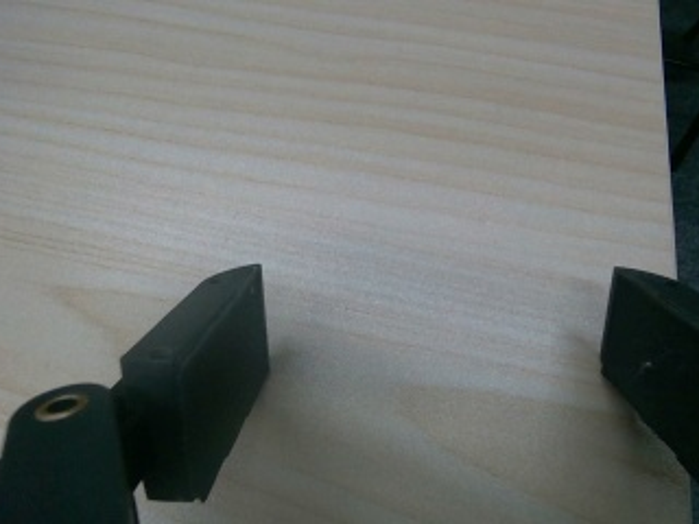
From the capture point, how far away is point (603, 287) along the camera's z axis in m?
0.108

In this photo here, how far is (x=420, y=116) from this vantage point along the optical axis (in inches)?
5.50

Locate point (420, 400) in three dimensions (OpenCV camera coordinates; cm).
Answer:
(1.5, 2.9, 9.9)

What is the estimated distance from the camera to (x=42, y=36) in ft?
0.559

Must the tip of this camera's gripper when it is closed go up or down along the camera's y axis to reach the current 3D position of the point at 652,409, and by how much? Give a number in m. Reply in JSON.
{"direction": "down", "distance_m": 0.017}

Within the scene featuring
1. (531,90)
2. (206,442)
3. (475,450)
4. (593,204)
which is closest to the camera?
(206,442)

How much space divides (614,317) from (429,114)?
0.083m

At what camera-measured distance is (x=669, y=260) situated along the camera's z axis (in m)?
0.110

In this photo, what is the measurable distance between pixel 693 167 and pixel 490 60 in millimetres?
1067

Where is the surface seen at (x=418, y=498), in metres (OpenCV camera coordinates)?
(0.013, 0.046, 0.090)

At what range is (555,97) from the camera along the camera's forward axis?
0.460 ft

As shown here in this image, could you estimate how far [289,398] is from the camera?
102mm

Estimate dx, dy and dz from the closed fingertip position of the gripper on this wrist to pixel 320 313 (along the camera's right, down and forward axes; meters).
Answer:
(-0.026, 0.005, 0.000)

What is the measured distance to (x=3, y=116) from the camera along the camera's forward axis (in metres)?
0.151

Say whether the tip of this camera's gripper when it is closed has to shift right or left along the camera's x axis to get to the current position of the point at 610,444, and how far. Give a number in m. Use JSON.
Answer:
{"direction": "right", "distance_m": 0.034}

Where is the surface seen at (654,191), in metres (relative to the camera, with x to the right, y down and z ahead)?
(0.082, -0.019, 0.120)

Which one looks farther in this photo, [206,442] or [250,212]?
[250,212]

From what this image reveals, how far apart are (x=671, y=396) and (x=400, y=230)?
0.070m

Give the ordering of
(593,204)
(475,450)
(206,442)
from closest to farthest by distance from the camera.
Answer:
(206,442) < (475,450) < (593,204)

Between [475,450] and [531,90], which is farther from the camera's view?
[531,90]

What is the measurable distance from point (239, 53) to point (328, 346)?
0.350 ft

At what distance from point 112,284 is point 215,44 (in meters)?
0.090

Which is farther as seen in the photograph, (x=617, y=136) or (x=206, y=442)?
(x=617, y=136)

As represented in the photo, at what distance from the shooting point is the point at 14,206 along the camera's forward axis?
13.3 cm

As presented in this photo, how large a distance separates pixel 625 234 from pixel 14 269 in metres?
0.152

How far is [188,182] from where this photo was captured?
0.133 m

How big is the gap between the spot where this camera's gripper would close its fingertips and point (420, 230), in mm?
17
